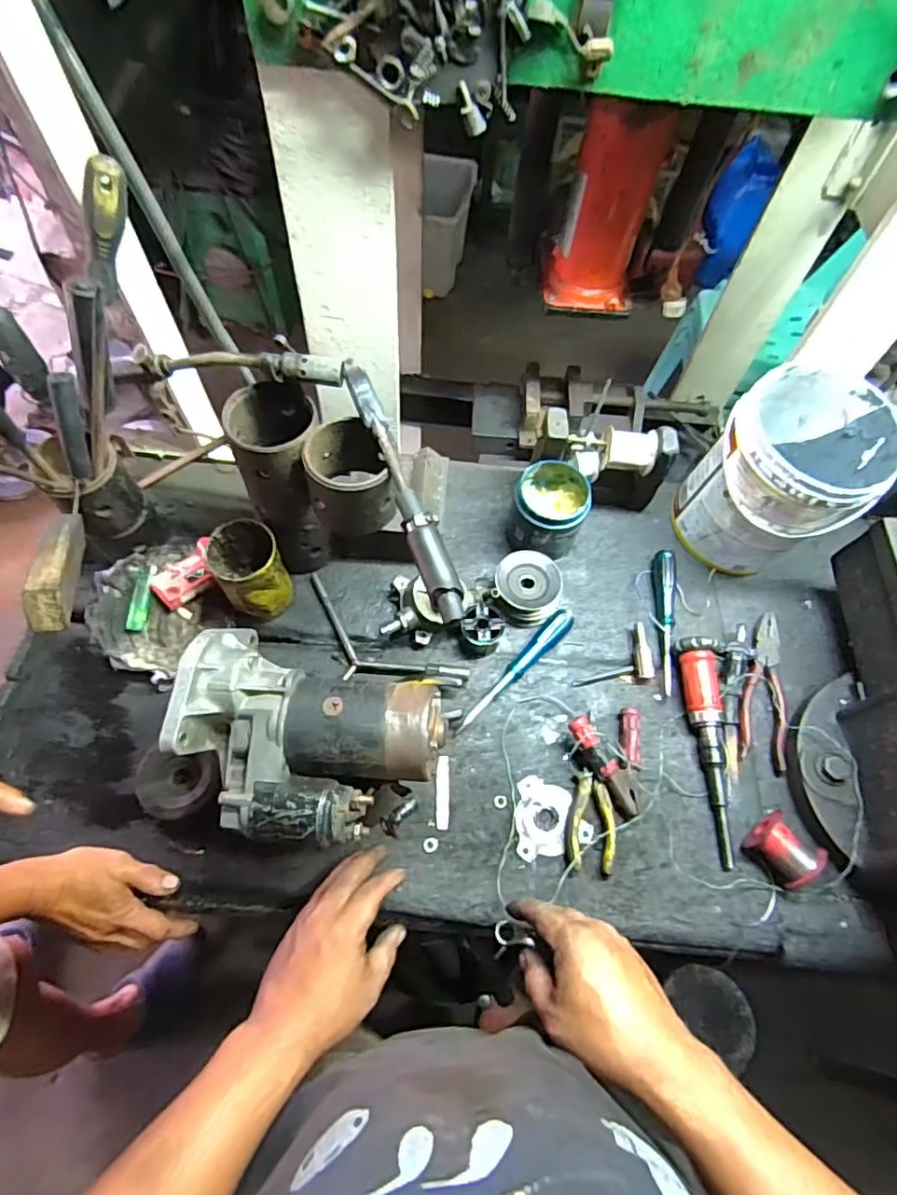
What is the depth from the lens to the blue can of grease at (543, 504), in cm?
74.1
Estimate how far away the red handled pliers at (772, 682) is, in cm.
69.3
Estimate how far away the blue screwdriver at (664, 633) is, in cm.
72.1
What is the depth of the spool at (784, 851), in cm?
60.1
